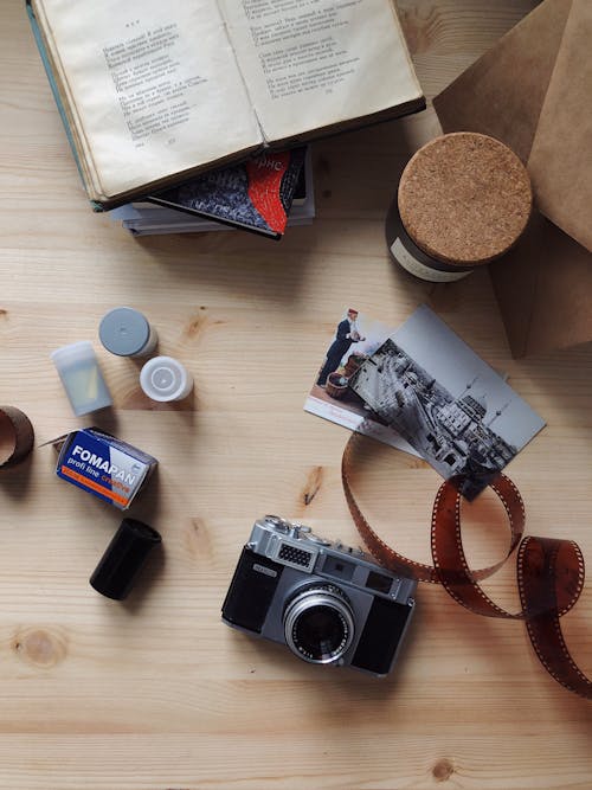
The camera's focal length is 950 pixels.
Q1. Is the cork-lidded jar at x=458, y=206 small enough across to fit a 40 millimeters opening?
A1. No.

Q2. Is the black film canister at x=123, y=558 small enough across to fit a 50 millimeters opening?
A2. Yes.

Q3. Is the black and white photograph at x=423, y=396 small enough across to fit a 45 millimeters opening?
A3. No.

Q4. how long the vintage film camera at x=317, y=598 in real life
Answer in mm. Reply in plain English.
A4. Best guess, 121 millimeters.

